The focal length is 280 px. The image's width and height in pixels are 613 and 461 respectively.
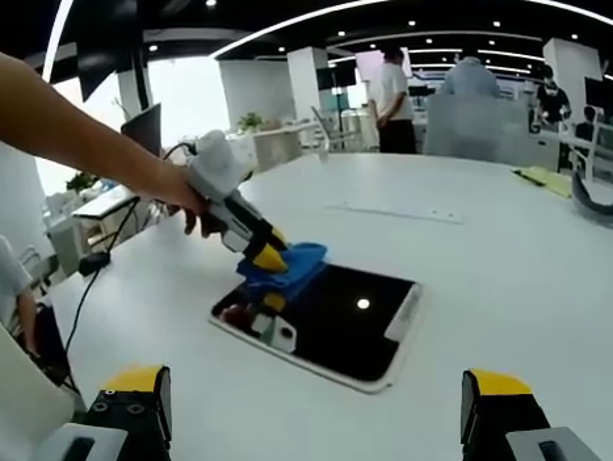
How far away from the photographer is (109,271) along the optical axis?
0.496 metres

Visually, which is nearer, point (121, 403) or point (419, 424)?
point (121, 403)

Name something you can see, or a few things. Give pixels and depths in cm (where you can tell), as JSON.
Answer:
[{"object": "mirror", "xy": [332, 322]}, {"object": "cloth", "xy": [290, 264], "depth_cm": 38.0}]

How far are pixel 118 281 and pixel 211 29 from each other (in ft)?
15.726

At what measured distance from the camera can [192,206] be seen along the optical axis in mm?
326

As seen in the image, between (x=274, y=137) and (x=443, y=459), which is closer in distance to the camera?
(x=443, y=459)

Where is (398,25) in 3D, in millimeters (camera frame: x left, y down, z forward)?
(-1887, -4234, 4306)

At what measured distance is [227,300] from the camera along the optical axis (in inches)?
13.70

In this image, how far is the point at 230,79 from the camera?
16.278 ft

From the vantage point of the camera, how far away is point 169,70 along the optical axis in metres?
3.943

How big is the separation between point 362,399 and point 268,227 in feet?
0.888

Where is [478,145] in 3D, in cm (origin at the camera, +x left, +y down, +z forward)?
(-69.5, -35.5, 92.9)

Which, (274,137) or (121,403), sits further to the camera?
(274,137)

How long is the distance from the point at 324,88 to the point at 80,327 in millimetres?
4413

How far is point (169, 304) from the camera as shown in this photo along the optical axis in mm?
364

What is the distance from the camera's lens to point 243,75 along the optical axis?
518.8 centimetres

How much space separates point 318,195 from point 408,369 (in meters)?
0.543

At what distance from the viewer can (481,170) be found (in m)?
0.775
